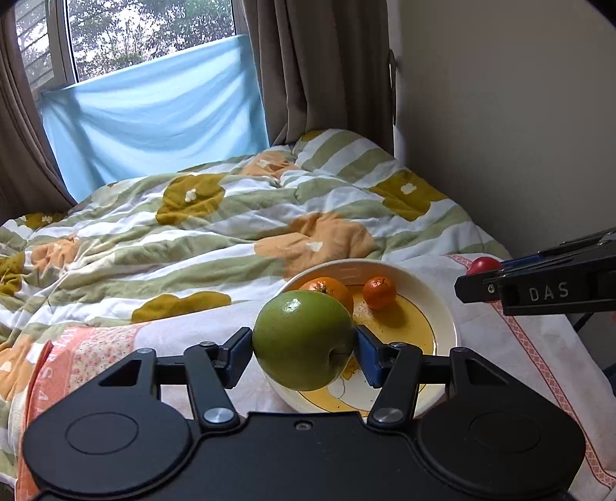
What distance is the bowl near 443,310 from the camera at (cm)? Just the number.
27.0

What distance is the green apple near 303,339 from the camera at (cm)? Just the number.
12.3

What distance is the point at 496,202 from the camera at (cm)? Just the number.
78.2

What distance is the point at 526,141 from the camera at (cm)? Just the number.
57.3

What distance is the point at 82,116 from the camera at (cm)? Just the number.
95.5

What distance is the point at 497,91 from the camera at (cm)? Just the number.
59.8

